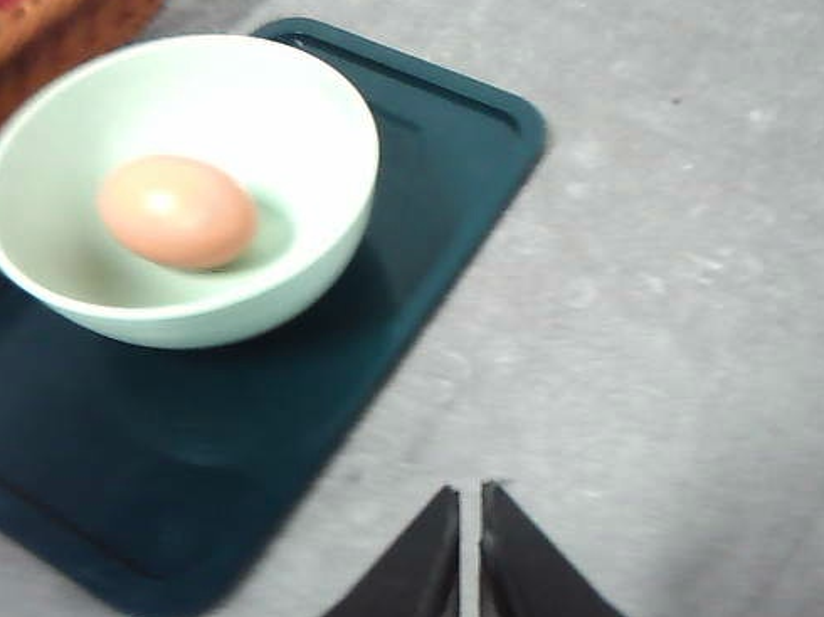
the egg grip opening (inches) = 1.6
